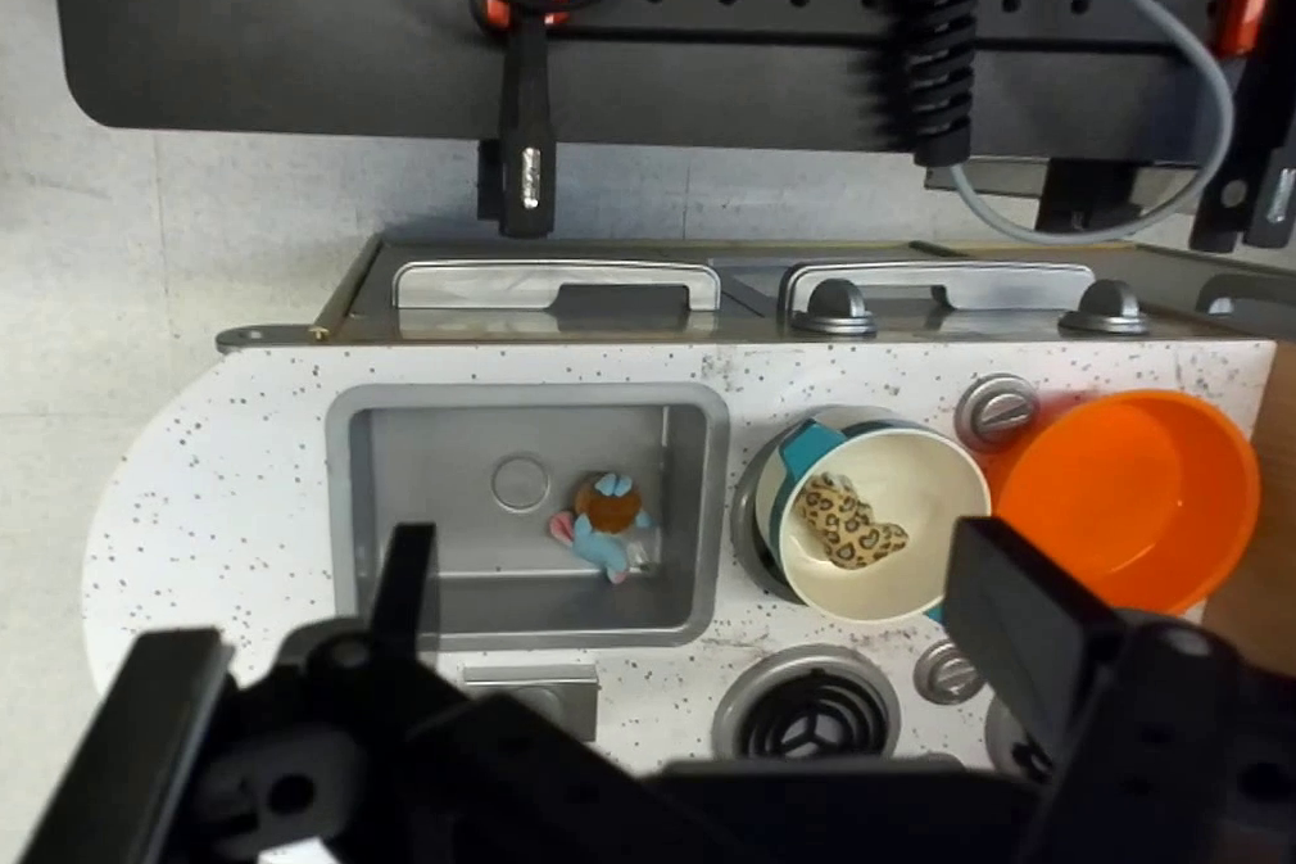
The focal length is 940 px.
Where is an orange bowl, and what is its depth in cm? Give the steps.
Pixel: (1142, 496)
Edge pixels: (1051, 419), (1237, 564)
Size in the image = sqrt((1237 - 1051)**2 + (564 - 419)**2) = 236 px
Physical size ~ 13.5 cm
Distance = focal length * physical size / size in the image = 940 * 13.5 / 236 = 53.8 cm
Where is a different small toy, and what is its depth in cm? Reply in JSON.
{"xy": [606, 529], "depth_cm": 66.2}
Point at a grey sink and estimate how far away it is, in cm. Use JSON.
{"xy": [525, 394], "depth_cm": 59.2}
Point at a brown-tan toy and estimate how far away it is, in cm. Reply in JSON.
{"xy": [847, 523], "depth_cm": 57.1}
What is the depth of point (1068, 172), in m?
0.397
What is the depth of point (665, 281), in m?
0.731
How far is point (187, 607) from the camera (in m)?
0.641
